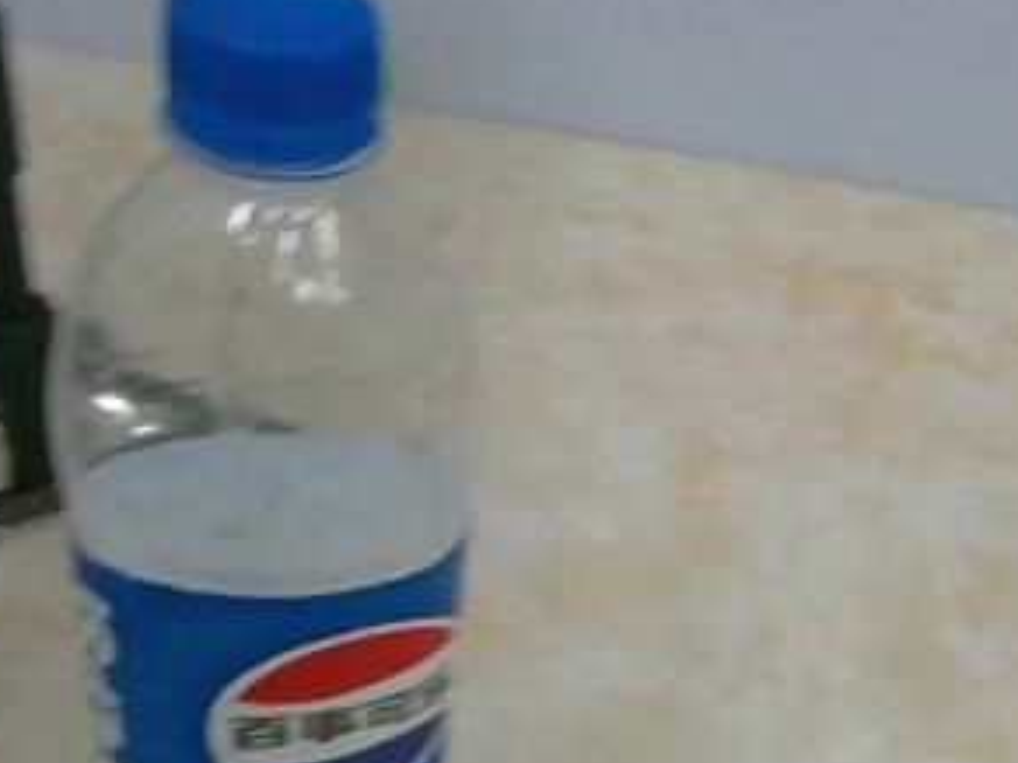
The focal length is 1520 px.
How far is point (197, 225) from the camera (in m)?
0.22
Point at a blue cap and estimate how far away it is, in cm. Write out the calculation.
Pixel: (274, 33)
Endpoints: (166, 68), (379, 68)
Apparent span = 379 − 166 = 213 px
Actual span ≈ 2.8 cm
Distance = focal length × actual span ÷ apparent span = 1520 × 2.8 ÷ 213 = 20.0 cm
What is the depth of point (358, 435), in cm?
24.0
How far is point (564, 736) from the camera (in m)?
0.43
